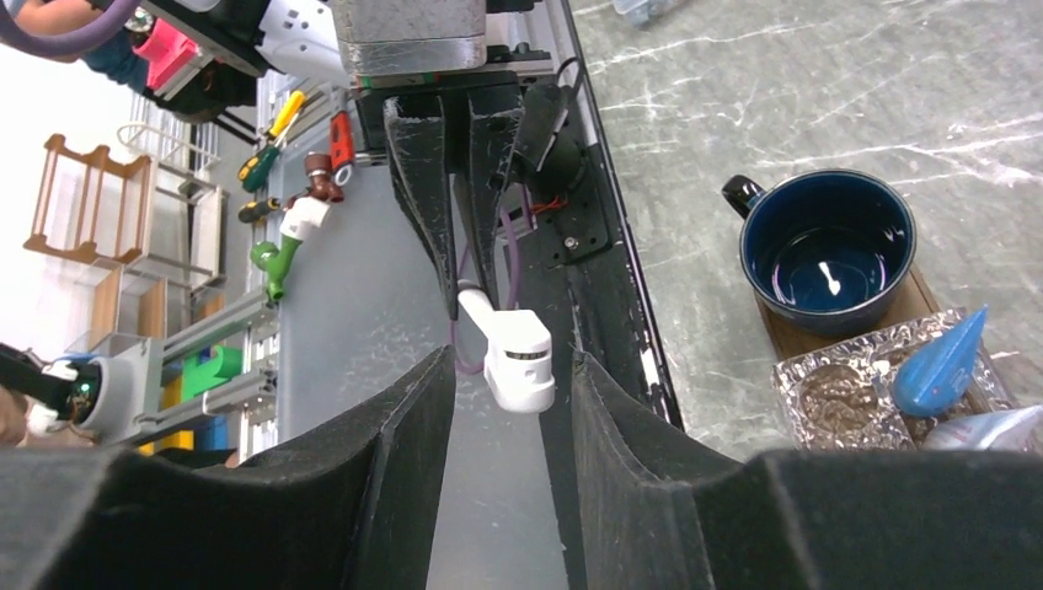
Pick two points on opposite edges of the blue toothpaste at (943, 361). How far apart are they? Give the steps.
True size ≈ 2.5 cm
Edges: (930, 341), (964, 390)
Size in pixels = √((964 − 930)² + (390 − 341)²) = 60 px
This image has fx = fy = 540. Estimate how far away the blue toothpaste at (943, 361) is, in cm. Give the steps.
Distance from the camera = focal length × true size ÷ size in pixels = 540 × 2.5 ÷ 60 = 22.5 cm
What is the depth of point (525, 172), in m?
0.460
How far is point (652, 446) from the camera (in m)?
0.080
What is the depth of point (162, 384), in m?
0.875
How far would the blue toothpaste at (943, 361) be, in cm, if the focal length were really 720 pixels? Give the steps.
Distance from the camera = focal length × true size ÷ size in pixels = 720 × 2.5 ÷ 60 = 30.0 cm
